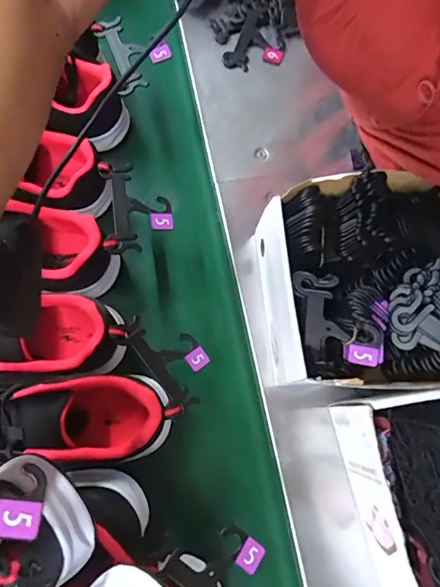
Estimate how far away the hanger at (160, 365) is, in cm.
41.1
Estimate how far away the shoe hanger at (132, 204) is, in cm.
44.2
